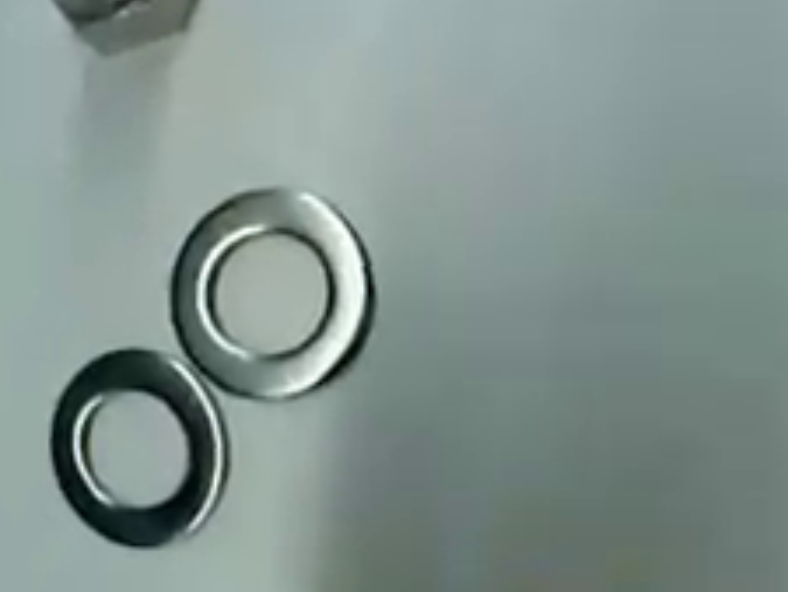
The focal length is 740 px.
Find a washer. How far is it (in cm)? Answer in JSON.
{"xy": [246, 373], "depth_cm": 13.3}
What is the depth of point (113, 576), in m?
0.133
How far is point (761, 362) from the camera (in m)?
0.130
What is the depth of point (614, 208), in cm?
13.2
